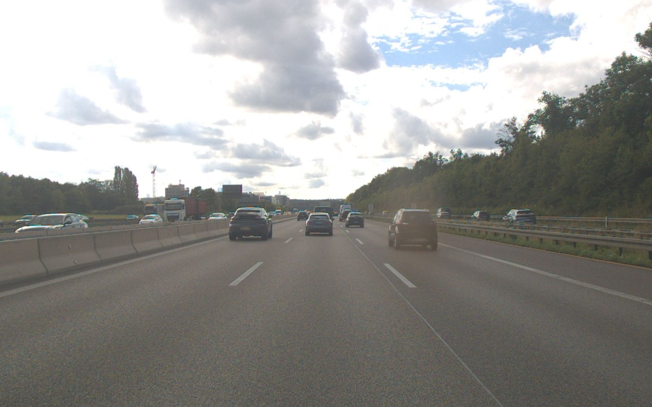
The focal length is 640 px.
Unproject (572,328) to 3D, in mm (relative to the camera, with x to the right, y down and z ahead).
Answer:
(3283, 1593, 8422)

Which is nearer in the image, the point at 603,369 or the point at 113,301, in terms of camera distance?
the point at 603,369

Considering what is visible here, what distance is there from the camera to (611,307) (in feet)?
33.7

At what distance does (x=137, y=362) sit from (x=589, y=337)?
5334mm

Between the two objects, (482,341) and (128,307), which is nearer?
(482,341)

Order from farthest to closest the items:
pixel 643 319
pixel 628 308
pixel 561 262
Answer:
pixel 561 262 > pixel 628 308 > pixel 643 319

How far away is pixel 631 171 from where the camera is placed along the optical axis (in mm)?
56088

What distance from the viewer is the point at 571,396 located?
17.3 ft

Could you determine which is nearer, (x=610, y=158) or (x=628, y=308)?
(x=628, y=308)

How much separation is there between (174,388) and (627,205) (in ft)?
186

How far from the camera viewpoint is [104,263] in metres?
18.5

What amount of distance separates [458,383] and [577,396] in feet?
3.33

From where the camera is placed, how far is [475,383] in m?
5.70

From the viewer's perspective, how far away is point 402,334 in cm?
799

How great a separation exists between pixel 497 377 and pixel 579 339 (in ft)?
7.62

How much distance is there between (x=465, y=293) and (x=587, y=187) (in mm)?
56067

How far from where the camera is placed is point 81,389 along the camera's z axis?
540 cm

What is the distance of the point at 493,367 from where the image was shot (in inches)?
247

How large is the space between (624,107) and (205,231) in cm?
4965

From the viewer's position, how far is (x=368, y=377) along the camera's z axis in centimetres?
595

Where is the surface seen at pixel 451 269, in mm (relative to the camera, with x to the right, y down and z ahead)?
(3378, 1689, 17095)

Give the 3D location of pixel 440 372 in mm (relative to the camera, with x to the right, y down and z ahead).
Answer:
(1101, 1552, 6094)

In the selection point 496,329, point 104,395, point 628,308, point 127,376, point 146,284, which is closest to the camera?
point 104,395
